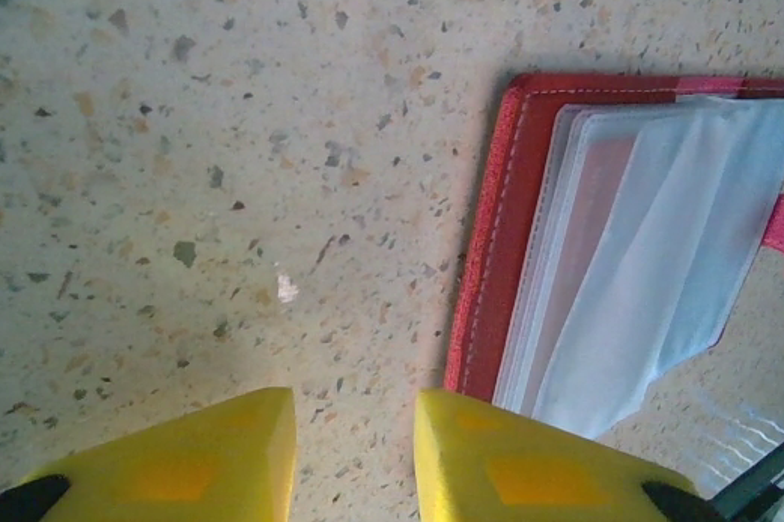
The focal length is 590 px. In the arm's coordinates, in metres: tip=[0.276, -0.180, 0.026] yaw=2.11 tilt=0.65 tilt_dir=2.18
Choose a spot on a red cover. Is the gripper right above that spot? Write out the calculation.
Red cover: at (534, 98)
Going straight down, the gripper lands at: (298, 361)
Gap right in the picture: about 0.050 m
Gap up in the picture: about 0.042 m
Picture right, in the arm's axes = (cos(yaw), sin(yaw)) = (cos(2.11), sin(2.11)) = (-0.513, 0.858)
Picture up, in the arm's axes = (-sin(yaw), cos(yaw)) = (-0.858, -0.513)
Move = gap right * picture right + gap up * picture up = 0.050 * (-0.513, 0.858) + 0.042 * (-0.858, -0.513) = (-0.062, 0.021) m
New position = tip + move = (0.276, -0.180) + (-0.062, 0.021) = (0.214, -0.159) m
Distance to move = sqrt((-0.062)^2 + 0.021^2) = 0.065 m
Lined up (within 0.02 m)? 0.065 >= 0.02, so no
